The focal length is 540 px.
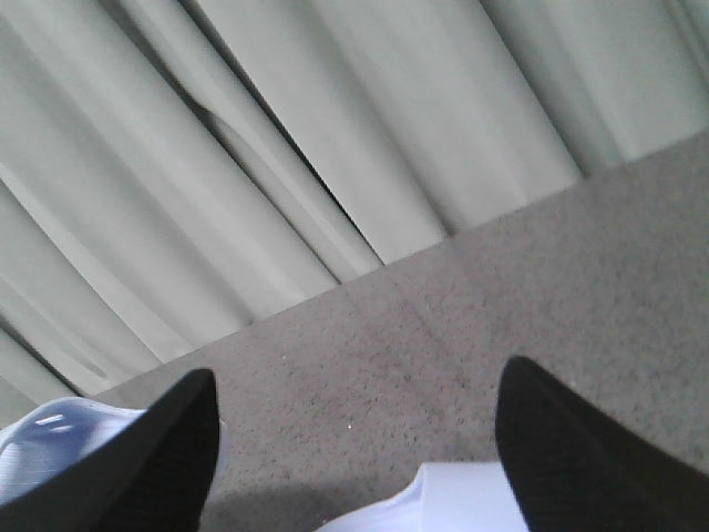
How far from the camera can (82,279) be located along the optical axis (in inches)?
35.48

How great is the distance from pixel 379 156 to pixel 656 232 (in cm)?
31.4

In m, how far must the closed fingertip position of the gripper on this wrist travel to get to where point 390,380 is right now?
0.415

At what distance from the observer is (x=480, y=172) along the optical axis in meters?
0.657

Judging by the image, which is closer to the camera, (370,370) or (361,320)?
(370,370)

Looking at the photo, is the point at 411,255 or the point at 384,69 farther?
the point at 411,255

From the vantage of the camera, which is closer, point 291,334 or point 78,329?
point 291,334

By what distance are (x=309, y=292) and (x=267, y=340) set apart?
0.299 ft

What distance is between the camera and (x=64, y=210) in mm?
779

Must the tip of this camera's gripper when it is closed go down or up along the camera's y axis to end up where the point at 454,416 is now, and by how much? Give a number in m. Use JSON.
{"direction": "down", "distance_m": 0.097}

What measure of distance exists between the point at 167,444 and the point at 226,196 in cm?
66.8

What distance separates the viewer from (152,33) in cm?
65.4

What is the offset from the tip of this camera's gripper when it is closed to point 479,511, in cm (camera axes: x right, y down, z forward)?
(6.3, 10.5, 17.3)

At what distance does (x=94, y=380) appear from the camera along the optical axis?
102.5 cm

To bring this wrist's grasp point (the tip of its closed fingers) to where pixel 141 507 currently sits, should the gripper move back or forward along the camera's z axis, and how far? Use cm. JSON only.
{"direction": "back", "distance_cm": 4.2}

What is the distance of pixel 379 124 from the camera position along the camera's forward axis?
0.657m

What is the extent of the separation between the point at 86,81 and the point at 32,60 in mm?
89

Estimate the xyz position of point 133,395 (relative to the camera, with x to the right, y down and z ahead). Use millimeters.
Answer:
(-381, 238, 925)

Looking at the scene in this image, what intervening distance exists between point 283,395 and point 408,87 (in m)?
0.384

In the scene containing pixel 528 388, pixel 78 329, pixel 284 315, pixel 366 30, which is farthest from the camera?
pixel 78 329

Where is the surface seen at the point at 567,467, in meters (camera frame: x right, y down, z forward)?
(0.032, 0.032, 0.083)

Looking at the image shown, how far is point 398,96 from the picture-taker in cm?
63.9

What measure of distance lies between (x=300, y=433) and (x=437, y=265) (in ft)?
0.820

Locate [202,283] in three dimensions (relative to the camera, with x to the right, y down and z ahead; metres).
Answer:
(-0.241, 0.044, 0.837)

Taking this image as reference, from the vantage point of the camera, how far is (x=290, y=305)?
0.817 meters

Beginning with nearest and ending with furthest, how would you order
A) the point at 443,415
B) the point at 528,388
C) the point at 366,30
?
the point at 528,388 < the point at 443,415 < the point at 366,30

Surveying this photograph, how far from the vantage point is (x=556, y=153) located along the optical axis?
0.609m
